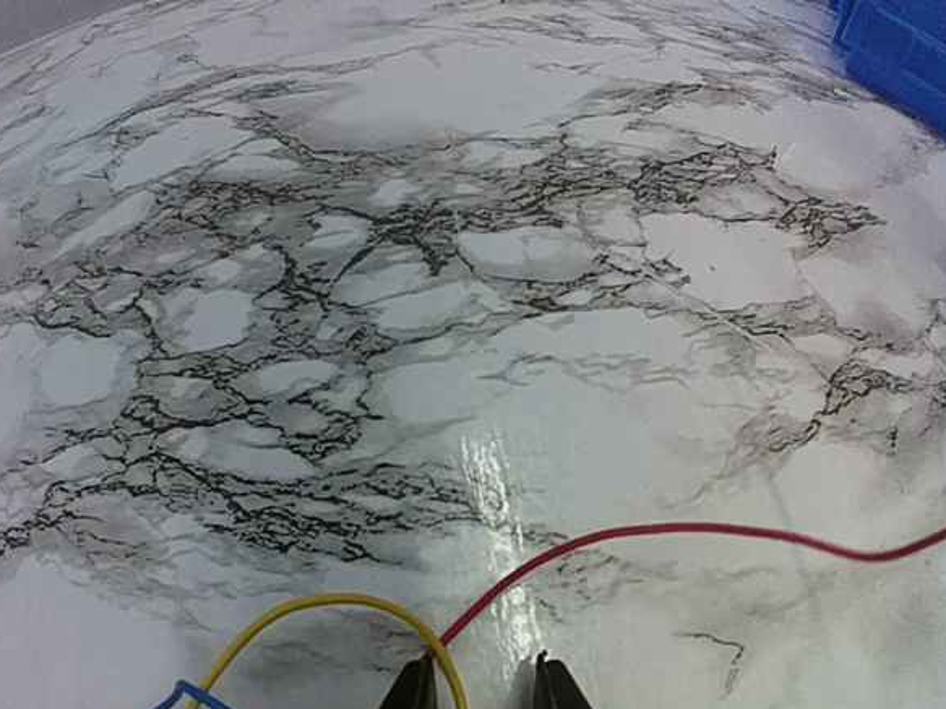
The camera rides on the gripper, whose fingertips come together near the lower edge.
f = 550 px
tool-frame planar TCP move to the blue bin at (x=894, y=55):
Right by 0.255m; up by 0.187m.
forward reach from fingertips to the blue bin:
0.232m.
